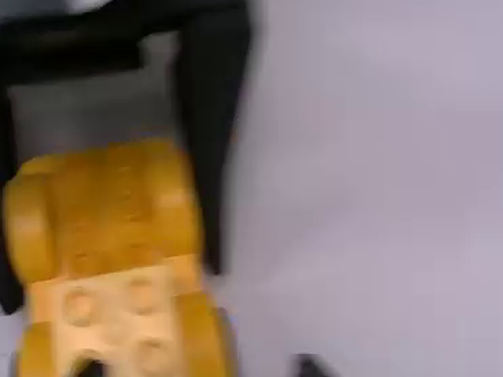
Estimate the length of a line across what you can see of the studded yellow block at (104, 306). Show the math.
True size ≈ 4.6 cm
Endpoints: (29, 318), (203, 291)
Size in the image = √((203 - 29)² + (318 - 291)²) = 176 px
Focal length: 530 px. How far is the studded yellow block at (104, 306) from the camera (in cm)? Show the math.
Distance from the camera = focal length × true size / size in the image = 530 × 4.6 / 176 = 13.9 cm
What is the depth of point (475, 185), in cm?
18.5
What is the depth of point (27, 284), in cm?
14.4
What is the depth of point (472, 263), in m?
0.17
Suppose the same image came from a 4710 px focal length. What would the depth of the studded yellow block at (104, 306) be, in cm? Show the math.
Distance from the camera = focal length × true size / size in the image = 4710 × 4.6 / 176 = 123.1 cm
